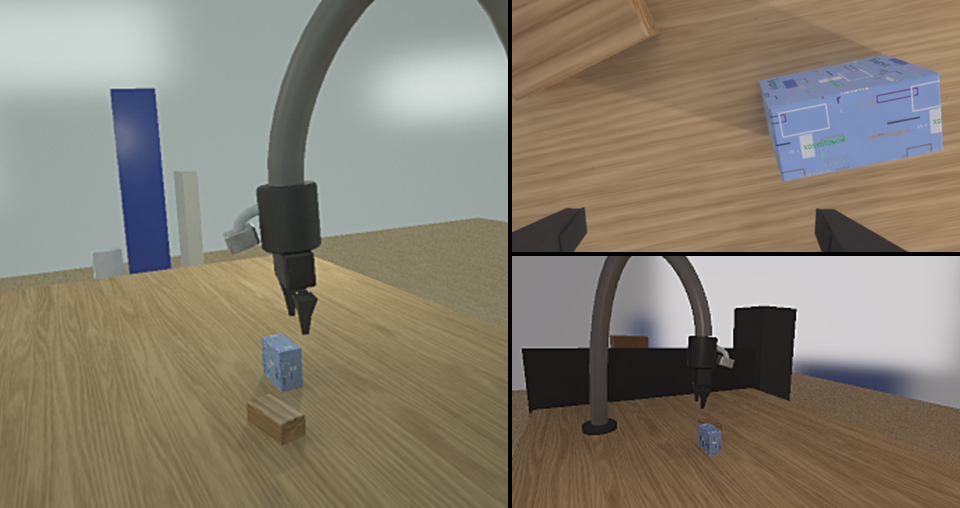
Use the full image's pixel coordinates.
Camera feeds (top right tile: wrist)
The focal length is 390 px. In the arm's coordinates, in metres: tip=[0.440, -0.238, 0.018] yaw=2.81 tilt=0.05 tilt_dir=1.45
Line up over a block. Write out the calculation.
Block: pixel (571, 38)
Going straight down, the gripper lands at: (715, 120)
Gap right in the image ~ -0.061 m
Gap up in the image ~ 0.046 m
Image right, in the arm's axes = (cos(yaw), sin(yaw)) = (cos(2.81), sin(2.81)) = (-0.946, 0.326)
Image up, in the arm's axes = (-sin(yaw), cos(yaw)) = (-0.326, -0.946)
Move = gap right * image right + gap up * image up = -0.061 * (-0.946, 0.326) + 0.046 * (-0.326, -0.946) = (0.043, -0.063) m
Goal = tip + move = (0.440, -0.238) + (0.043, -0.063) = (0.483, -0.301) m
Distance to move = sqrt(0.043**2 + (-0.063)**2) = 0.076 m
Lined up already (within 0.02 m)? 0.076 >= 0.02, so no
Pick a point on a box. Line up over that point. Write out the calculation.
Box: pixel (851, 116)
Going straight down, the gripper lands at: (715, 120)
Gap right in the image ~ 0.056 m
Gap up in the image ~ 0.019 m
Image right, in the arm's axes = (cos(yaw), sin(yaw)) = (cos(2.81), sin(2.81)) = (-0.946, 0.326)
Image up, in the arm's axes = (-sin(yaw), cos(yaw)) = (-0.326, -0.946)
Move = gap right * image right + gap up * image up = 0.056 * (-0.946, 0.326) + 0.019 * (-0.326, -0.946) = (-0.059, 0.000) m
Goal = tip + move = (0.440, -0.238) + (-0.059, 0.000) = (0.381, -0.238) m
Distance to move = sqrt((-0.059)**2 + 0.000**2) = 0.059 m
Lined up already (within 0.02 m)? 0.059 >= 0.02, so no
